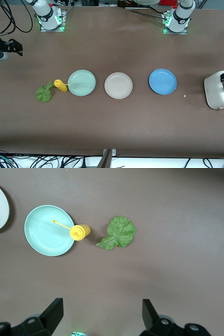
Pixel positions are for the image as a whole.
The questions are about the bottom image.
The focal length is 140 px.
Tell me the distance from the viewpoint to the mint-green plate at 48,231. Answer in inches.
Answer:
21.5 in
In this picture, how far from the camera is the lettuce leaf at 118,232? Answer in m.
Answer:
0.548 m
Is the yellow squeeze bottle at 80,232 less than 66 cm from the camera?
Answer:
yes
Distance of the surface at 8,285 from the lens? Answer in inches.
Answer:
23.8 in
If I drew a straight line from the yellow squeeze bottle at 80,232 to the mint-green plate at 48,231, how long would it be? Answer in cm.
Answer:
21.4 cm
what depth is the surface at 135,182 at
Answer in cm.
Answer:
51.4 cm
